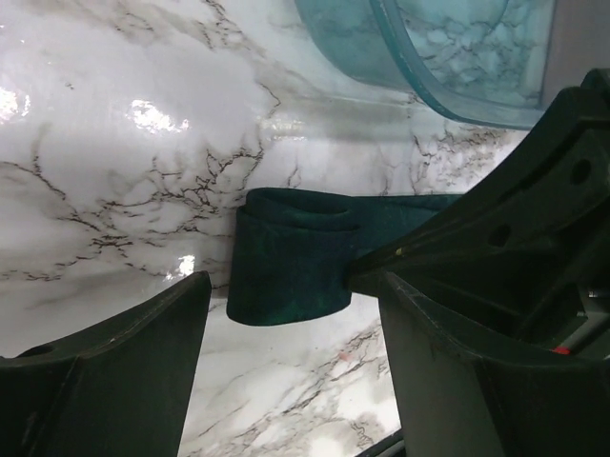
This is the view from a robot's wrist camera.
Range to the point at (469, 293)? Roughly 161 mm.
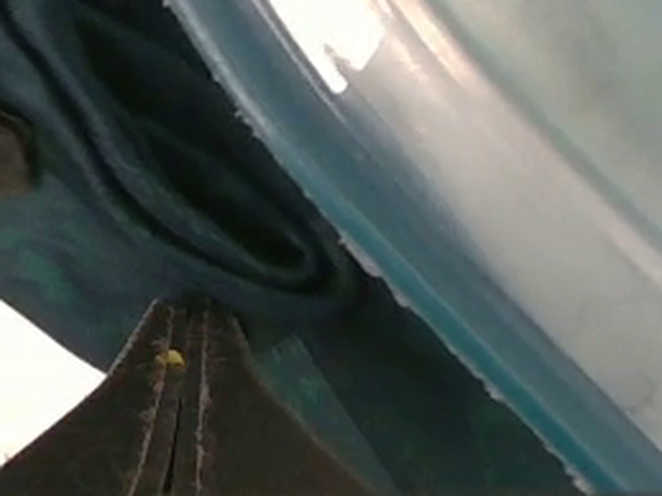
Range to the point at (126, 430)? Roughly 94 mm.
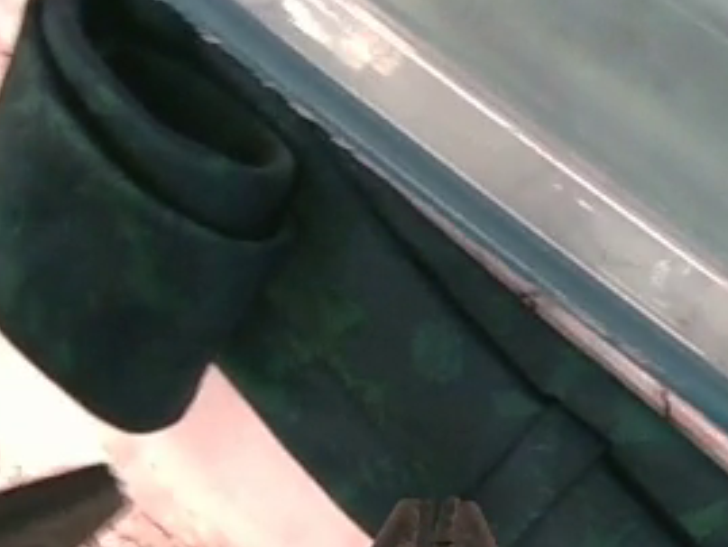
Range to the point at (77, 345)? Roughly 206 mm.
